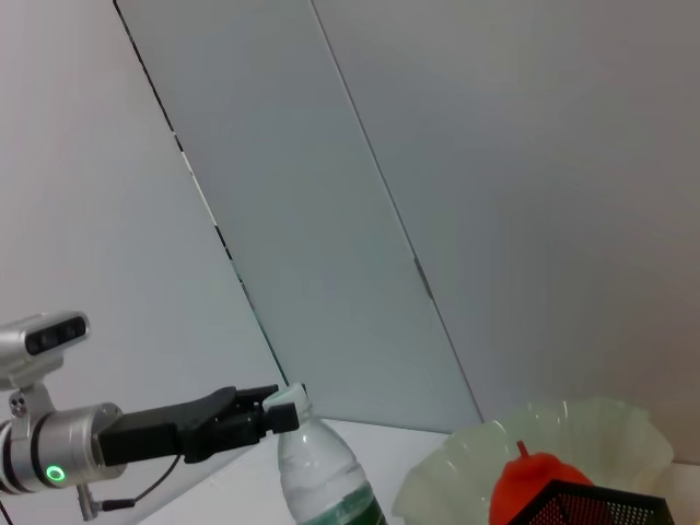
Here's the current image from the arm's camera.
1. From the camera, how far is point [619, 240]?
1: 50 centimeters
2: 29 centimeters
1
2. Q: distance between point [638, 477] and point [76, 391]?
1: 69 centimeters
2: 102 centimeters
1
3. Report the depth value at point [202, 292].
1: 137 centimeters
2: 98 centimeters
2
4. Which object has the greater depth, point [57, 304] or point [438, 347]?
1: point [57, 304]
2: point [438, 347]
1
